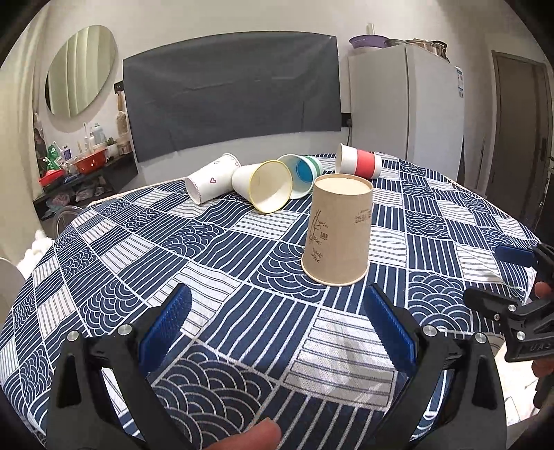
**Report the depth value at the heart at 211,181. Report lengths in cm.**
33.9 cm.

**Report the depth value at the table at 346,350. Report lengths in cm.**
12.9 cm.

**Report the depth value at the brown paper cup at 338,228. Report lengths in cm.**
16.3 cm.

